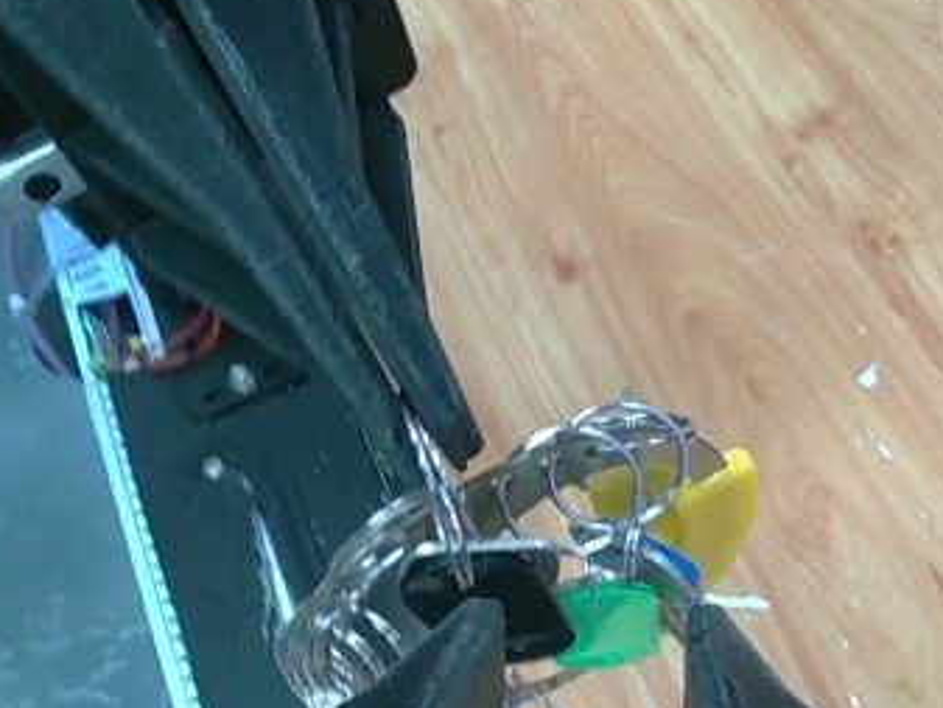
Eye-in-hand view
Sideways direction to move the gripper toward the yellow key at pixel (712,516)?
Right
Is the miss distance between the gripper's straight path and the green key at pixel (611,619) at most 0.04 meters?
Yes
